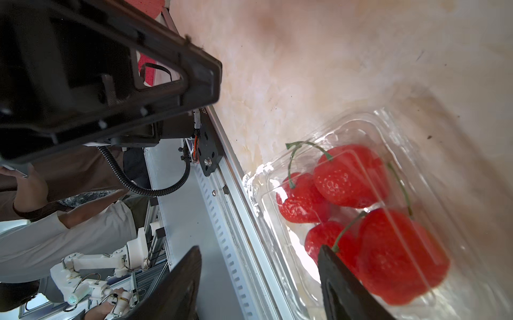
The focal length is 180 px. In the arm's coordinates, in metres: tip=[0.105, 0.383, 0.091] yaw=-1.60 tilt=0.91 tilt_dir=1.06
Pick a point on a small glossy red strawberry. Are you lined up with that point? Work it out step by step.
Small glossy red strawberry: pixel (323, 235)
Spot straight below the gripper: (310, 229)
Offset right in the picture ≈ 0.010 m
Offset up in the picture ≈ -0.001 m
Picture right, in the arm's axes = (cos(yaw), sin(yaw)) = (cos(-1.60), sin(-1.60)) = (-0.029, -1.000)
Picture up, in the arm's axes = (-sin(yaw), cos(yaw)) = (1.000, -0.029)
Move = offset right * picture right + offset up * picture up = 0.010 * (-0.029, -1.000) + (-0.001) * (1.000, -0.029) = (-0.001, -0.010) m
Goal = tip + move = (0.105, 0.383) + (-0.001, -0.010) = (0.104, 0.373) m
Distance to move = sqrt((-0.001)^2 + (-0.010)^2) = 0.010 m
Lined up (within 0.02 m)? 0.010 < 0.02, so yes
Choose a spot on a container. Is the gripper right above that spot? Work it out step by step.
Container: pixel (358, 188)
Spot straight below the gripper: (310, 229)
Offset right in the picture ≈ 0.029 m
Offset up in the picture ≈ 0.033 m
Picture right, in the arm's axes = (cos(yaw), sin(yaw)) = (cos(-1.60), sin(-1.60)) = (-0.029, -1.000)
Picture up, in the arm's axes = (-sin(yaw), cos(yaw)) = (1.000, -0.029)
Move = offset right * picture right + offset up * picture up = 0.029 * (-0.029, -1.000) + 0.033 * (1.000, -0.029) = (0.032, -0.030) m
Goal = tip + move = (0.105, 0.383) + (0.032, -0.030) = (0.137, 0.353) m
Distance to move = sqrt(0.032^2 + (-0.030)^2) = 0.044 m
Lined up (within 0.02 m)? 0.044 >= 0.02, so no
